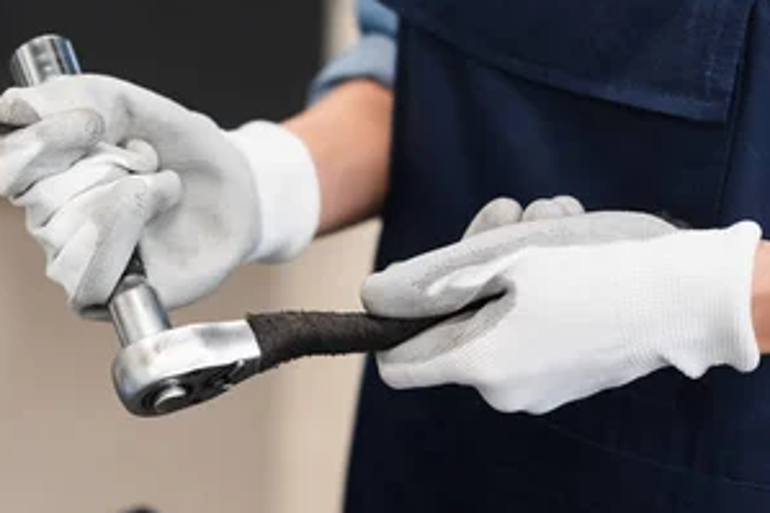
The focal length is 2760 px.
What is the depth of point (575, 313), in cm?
133.7
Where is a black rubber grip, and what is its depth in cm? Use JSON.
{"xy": [325, 333], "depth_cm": 129.9}
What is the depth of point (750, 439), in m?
1.422
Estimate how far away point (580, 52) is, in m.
1.439
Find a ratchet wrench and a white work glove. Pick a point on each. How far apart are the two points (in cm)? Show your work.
Ratchet wrench: pixel (202, 349), depth ~ 125.1 cm
White work glove: pixel (570, 305), depth ~ 133.6 cm
Difference in the image plane ~ 17.8 cm
Depth difference = 133.6 - 125.1 = 8.5 cm
Distance = sqrt(difference in the image plane**2 + depth difference**2) = sqrt(17.8**2 + 8.5**2) = 19.7 cm
